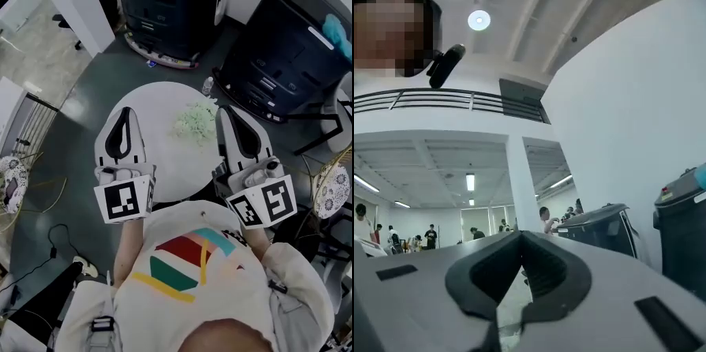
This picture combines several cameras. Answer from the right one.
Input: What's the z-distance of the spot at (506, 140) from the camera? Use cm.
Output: around 178.4 centimetres
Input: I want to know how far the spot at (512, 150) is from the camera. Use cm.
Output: around 161.1 centimetres
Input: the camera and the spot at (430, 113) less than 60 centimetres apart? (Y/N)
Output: N
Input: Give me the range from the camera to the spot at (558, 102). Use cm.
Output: around 212.5 centimetres
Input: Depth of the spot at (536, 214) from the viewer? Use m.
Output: around 1.366 metres
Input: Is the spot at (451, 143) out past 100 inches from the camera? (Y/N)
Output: N
